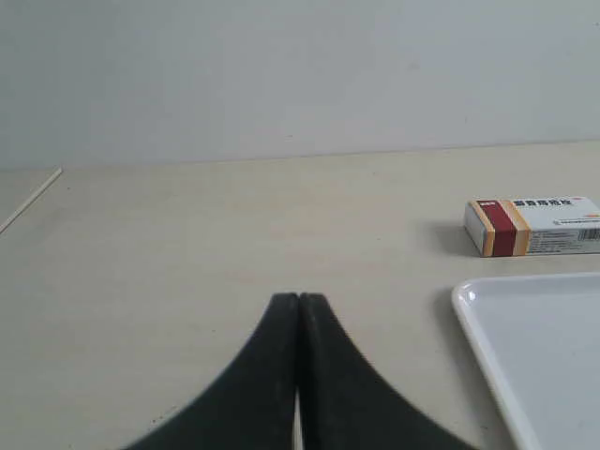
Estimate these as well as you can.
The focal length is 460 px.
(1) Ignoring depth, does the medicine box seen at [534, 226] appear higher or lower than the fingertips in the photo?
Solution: higher
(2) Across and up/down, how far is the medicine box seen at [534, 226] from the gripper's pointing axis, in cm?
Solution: 22.0 centimetres to the right / 10.1 centimetres down
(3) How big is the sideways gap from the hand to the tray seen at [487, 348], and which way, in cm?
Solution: 14.1 centimetres to the right
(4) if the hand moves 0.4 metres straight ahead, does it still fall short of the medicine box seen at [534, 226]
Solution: nope
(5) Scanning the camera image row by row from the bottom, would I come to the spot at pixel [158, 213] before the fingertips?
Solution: nope
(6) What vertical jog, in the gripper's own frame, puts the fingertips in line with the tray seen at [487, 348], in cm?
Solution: 15.3 centimetres down
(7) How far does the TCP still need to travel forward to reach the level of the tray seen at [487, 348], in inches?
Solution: 7.5 inches
